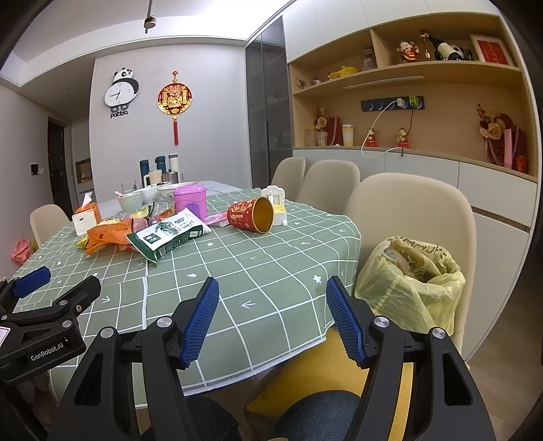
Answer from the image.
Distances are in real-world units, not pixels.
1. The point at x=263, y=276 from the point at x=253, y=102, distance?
2.237 meters
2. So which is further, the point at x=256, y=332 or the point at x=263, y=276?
the point at x=263, y=276
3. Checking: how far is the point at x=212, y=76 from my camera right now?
1.820 meters
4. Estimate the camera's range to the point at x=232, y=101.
2.037 meters
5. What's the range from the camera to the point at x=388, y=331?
0.065 meters
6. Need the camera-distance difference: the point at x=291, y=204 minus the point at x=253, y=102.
-1.358 meters
